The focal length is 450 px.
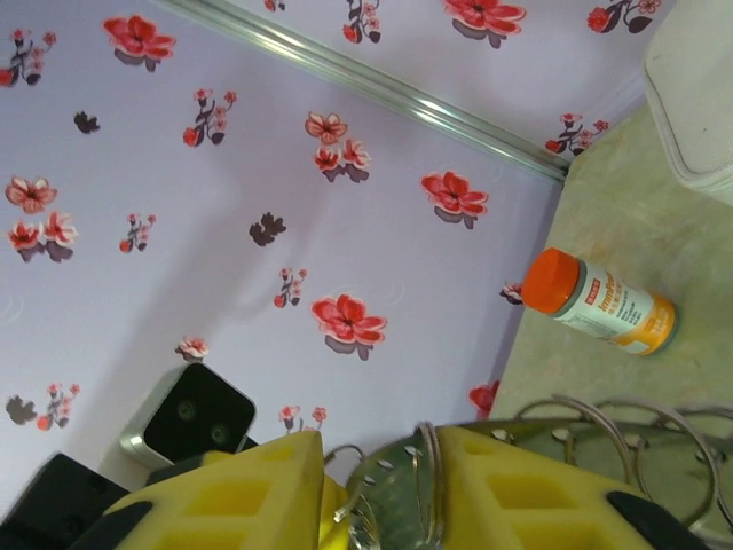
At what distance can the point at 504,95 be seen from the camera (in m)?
0.678

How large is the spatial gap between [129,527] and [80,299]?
68.7 cm

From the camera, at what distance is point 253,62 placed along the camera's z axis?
0.741 m

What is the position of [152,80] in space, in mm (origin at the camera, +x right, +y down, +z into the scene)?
(-347, -312, 708)

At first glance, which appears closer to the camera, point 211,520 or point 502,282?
point 211,520

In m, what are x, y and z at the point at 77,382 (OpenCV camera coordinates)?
(-0.404, 0.147, 0.610)

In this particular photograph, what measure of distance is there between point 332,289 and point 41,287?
0.413 metres

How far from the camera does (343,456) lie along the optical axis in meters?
0.645

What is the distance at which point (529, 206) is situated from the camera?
0.766m

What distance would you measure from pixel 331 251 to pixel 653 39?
474 millimetres

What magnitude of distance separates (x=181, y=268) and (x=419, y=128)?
45.0cm

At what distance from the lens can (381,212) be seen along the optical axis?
28.60 inches

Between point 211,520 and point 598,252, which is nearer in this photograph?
point 211,520

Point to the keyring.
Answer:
[426, 487]

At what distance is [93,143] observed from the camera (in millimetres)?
674

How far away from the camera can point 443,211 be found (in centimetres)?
74.2

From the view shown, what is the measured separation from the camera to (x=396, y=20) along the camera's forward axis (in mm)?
628

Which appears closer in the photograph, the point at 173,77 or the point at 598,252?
the point at 598,252
